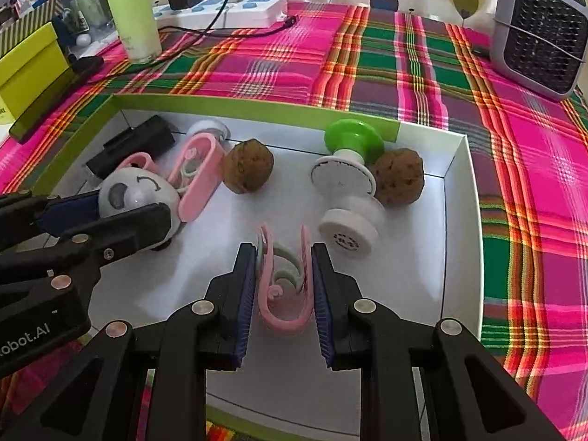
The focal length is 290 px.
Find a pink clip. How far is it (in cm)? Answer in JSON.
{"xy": [194, 176], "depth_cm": 14.6}
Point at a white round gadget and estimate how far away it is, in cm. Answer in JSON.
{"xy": [130, 188], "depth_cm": 12.6}
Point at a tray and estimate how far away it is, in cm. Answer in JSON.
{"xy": [424, 268], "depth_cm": 11.9}
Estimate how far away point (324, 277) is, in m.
0.092
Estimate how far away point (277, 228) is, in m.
0.143
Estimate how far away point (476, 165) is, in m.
0.155
